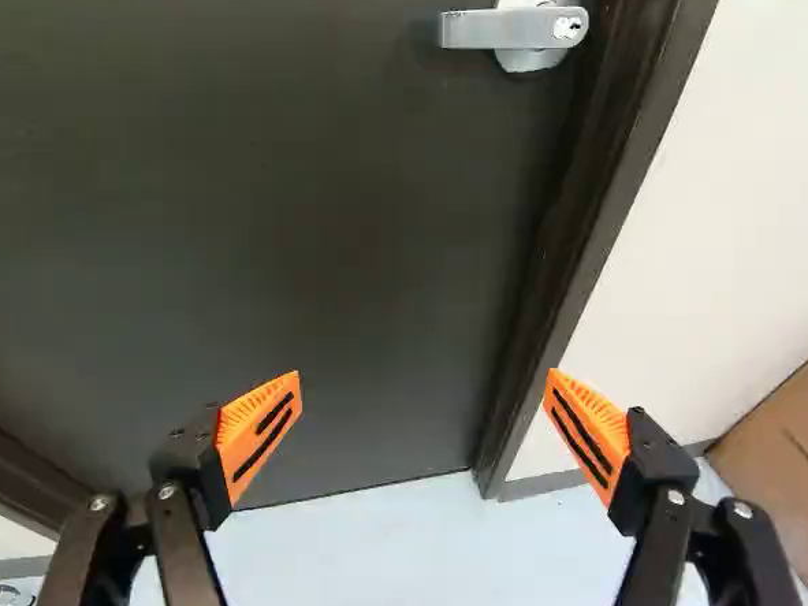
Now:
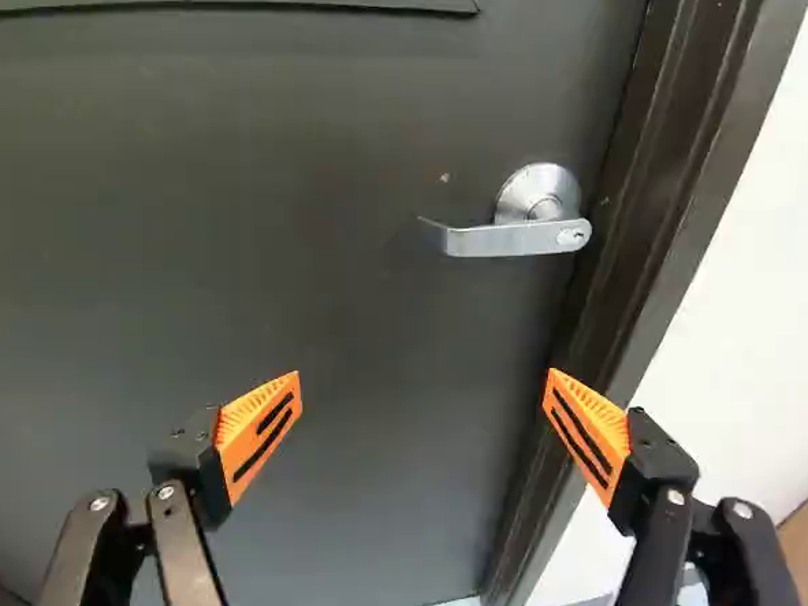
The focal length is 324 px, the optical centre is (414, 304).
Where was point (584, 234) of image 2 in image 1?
[581, 26]
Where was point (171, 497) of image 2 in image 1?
on the gripper
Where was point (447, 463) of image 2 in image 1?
[442, 325]
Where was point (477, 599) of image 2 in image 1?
[468, 473]
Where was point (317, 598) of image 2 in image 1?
[325, 462]
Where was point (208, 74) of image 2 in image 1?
out of view
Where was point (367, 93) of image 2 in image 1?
out of view
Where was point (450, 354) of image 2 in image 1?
[445, 199]
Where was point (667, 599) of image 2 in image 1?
on the gripper
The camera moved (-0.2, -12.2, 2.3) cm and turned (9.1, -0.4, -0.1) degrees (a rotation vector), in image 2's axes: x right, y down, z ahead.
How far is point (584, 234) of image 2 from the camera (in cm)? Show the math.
Same point in image 1: (581, 26)
Lens distortion: small
Corrected for the turn = (581, 26) rotated by (-9.1, 0.4, 0.1) degrees = (566, 105)
Parallax in y = 105 - 234 = -129 px
Pixels from centre = 105 - 304 = -199 px
Depth = (focal length × move down - pixels from centre × move ahead) / parallax = (324 × (-12.2) - (-199) × 2.3) / (-129) = (-3952.8 - (-457.7)) / (-129) = -3495.1 / (-129) = 27.1 cm
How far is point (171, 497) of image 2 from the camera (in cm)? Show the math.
Same point in image 1: it moves with the camera, so can't triangulate
Estimated depth ≈ 9.9 cm
